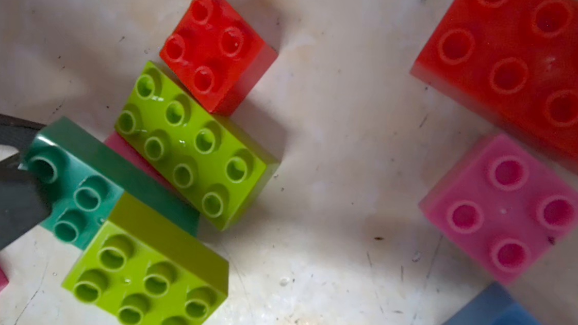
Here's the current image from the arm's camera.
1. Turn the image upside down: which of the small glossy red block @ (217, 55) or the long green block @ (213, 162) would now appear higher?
the long green block
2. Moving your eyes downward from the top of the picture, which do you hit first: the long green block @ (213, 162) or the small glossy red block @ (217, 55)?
the small glossy red block
